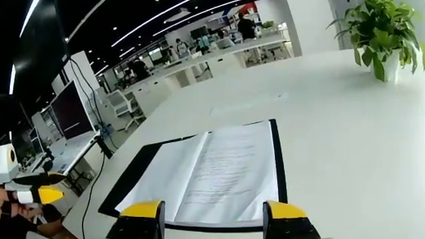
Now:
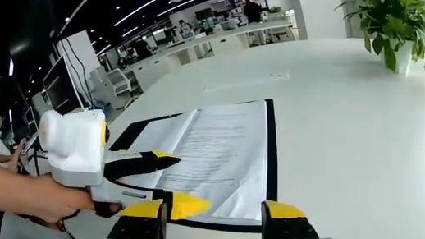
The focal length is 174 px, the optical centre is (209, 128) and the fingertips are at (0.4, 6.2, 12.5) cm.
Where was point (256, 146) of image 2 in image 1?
[266, 161]
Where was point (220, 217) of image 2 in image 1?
[243, 221]
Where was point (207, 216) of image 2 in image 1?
[232, 221]
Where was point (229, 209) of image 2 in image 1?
[250, 215]
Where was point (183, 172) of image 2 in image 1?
[205, 188]
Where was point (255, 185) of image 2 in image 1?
[269, 193]
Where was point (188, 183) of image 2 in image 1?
[211, 197]
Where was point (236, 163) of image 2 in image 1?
[252, 176]
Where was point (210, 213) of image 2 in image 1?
[234, 219]
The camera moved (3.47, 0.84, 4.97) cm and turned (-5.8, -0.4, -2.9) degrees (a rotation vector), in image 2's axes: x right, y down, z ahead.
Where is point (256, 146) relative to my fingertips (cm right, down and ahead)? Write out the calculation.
In image 1: (266, 161)
Lens distortion: small
Corrected for the turn = (266, 161) rotated by (5.8, 0.4, 2.9) degrees = (265, 146)
Disparity in x = 265 - 256 = 9 px, too small to triangulate
Estimated depth ≈ 28.6 cm
Right of the camera ≈ 8.0 cm
Down from the camera ≈ 3.1 cm
From the fingertips = (right, down, depth) - fingertips = (8.0, 3.1, 28.6) - (0.4, 6.2, 12.5) = (7.6, -3.1, 16.1) cm
Is that point where the fingertips would close? no
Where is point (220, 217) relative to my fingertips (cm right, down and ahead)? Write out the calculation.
In image 1: (243, 221)
Lens distortion: too large to triangulate
Estimated depth ≈ 20.1 cm
Right of the camera ≈ 1.4 cm
Down from the camera ≈ 11.3 cm
From the fingertips = (right, down, depth) - fingertips = (1.4, 11.3, 20.1) - (0.4, 6.2, 12.5) = (1.0, 5.1, 7.6) cm
Is that point where the fingertips would close? no
